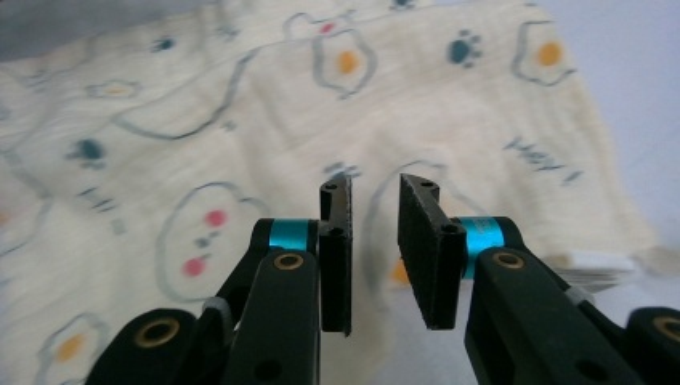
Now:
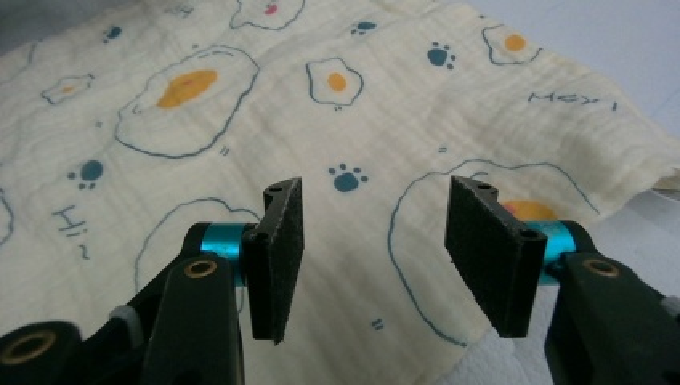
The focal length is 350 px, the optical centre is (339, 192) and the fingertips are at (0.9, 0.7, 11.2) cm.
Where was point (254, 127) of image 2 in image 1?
[255, 106]
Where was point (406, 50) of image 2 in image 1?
[430, 35]
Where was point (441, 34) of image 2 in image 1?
[477, 19]
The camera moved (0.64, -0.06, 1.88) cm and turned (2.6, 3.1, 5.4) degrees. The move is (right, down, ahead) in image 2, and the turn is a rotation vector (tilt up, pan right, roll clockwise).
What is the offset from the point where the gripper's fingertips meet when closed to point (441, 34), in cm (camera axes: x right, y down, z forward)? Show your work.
Same point in image 1: (477, 19)
Lens distortion: small
Corrected for the turn = (477, 19) rotated by (-2.6, -3.1, -5.4) degrees = (438, 30)
Shift in y = 30 - 34 = -4 px, too small to triangulate
Depth: about 18.8 cm
Right of the camera = (x - centre x) * depth / focal length = (441 - 339) * 18.8 / 350 = 5.5 cm
Down from the camera = (y - centre y) * depth / focal length = (34 - 192) * 18.8 / 350 = -8.5 cm
Offset = (right, down, depth) - fingertips = (5.5, -8.5, 18.8) - (0.9, 0.7, 11.2) = (4.6, -9.2, 7.6) cm
Between the fingers? no
